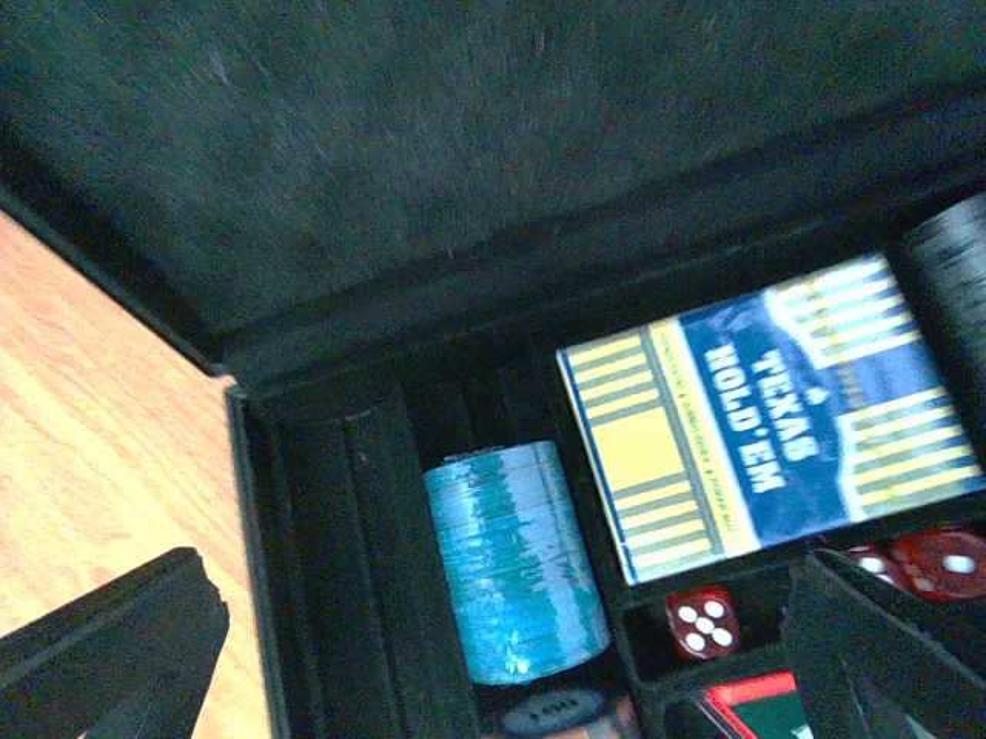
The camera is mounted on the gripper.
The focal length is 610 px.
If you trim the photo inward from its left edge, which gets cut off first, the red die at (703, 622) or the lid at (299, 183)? the lid
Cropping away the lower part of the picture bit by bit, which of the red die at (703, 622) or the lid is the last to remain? the lid
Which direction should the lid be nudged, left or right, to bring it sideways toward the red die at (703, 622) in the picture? right
